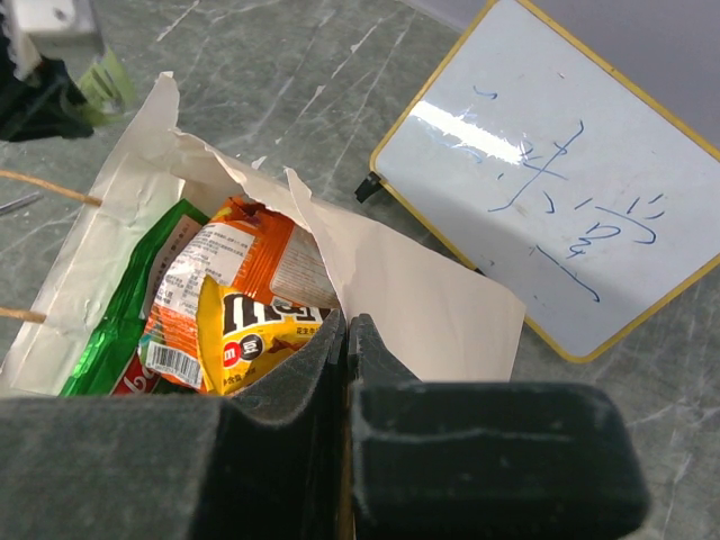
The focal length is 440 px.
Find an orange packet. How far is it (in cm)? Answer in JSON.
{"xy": [251, 248], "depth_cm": 26.3}
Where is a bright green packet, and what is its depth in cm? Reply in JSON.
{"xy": [108, 368], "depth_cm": 25.7}
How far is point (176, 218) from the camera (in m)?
0.287
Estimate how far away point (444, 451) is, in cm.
3.2
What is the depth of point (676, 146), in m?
0.362
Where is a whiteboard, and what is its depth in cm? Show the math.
Pixel: (543, 171)
Edge pixels: (444, 66), (678, 290)
Apparent span = √((678 − 444)² + (290 − 66)²) = 324 px
True span ≈ 29.2 cm
Distance = focal length × true span ÷ apparent span = 440 × 29.2 ÷ 324 = 39.7 cm
